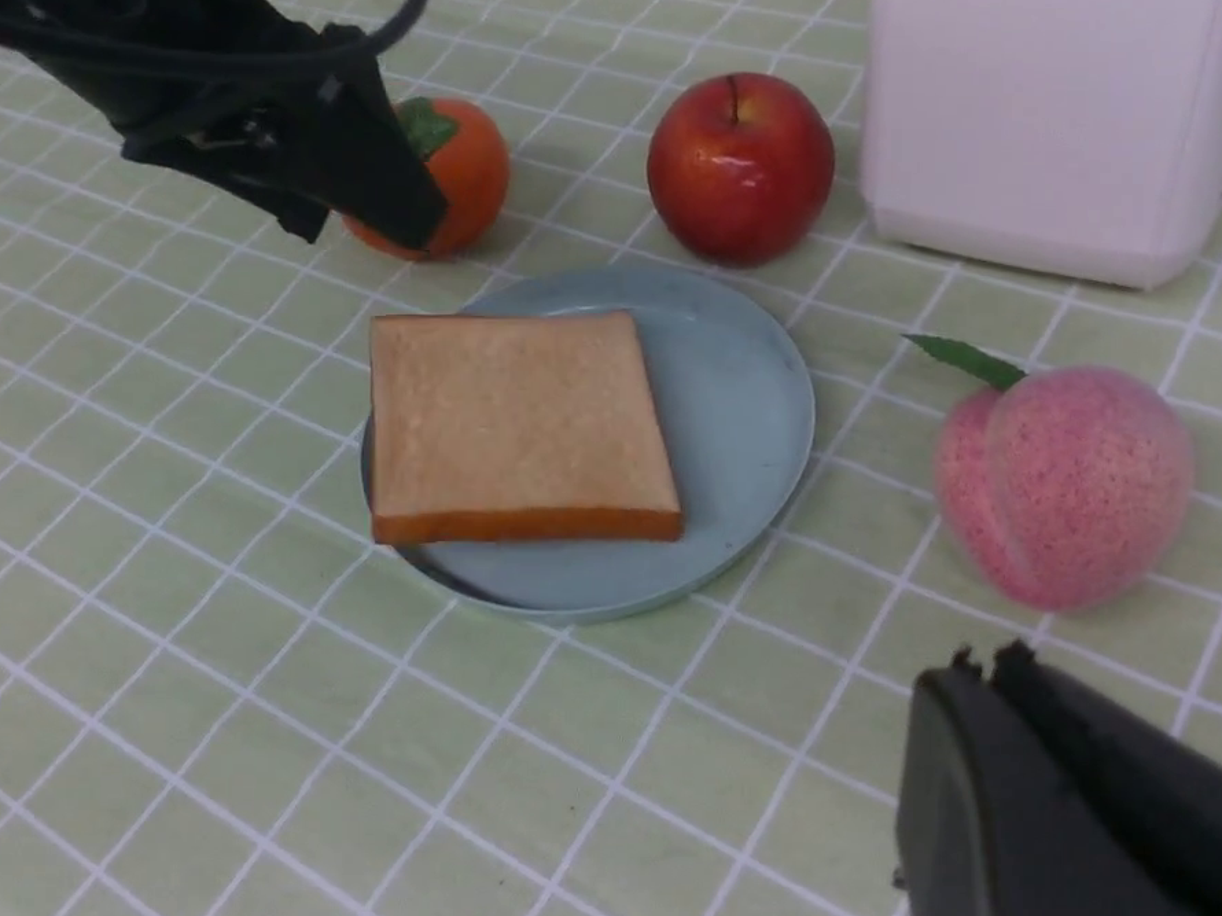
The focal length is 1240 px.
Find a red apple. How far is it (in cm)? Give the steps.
Position in the image: (739, 164)
Opposite edges: (674, 234), (809, 99)
Size in pixels = √((809 - 674)² + (234 - 99)²) = 191 px
True size ≈ 7.9 cm
Depth = focal length × true size / size in pixels = 1240 × 7.9 / 191 = 51.3 cm
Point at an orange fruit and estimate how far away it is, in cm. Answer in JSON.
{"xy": [452, 132], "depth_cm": 59.3}
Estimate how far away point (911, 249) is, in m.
0.553
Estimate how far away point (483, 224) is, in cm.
60.9
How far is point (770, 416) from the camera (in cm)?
50.4
